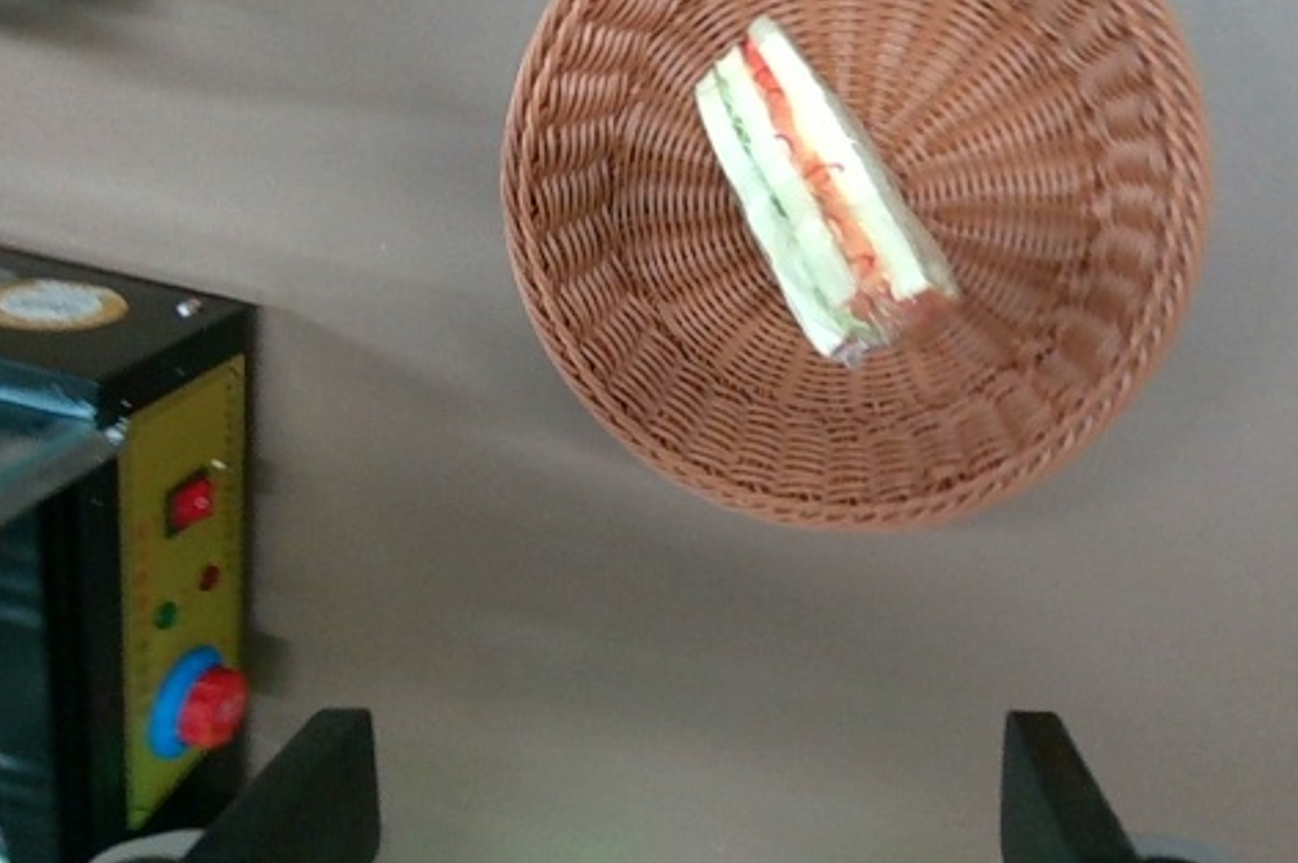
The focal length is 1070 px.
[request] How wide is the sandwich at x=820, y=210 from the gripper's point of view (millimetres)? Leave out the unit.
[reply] 54
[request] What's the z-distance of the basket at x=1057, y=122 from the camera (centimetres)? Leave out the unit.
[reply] 46
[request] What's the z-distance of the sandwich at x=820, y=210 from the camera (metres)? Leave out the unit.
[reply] 0.40
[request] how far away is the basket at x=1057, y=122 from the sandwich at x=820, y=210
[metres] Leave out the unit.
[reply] 0.13
